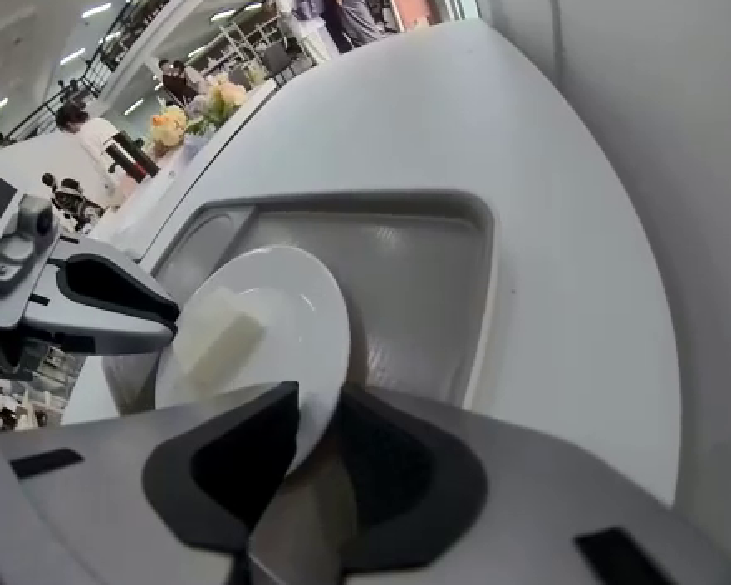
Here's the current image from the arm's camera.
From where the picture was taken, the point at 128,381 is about 6 inches away.
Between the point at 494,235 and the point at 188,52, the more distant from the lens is the point at 188,52.
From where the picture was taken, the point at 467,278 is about 5 inches away.
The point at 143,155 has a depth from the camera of 20 inches.
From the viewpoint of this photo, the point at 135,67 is 89 inches away.
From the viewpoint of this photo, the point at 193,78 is 93 inches away.
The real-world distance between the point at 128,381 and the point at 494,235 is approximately 11 inches.
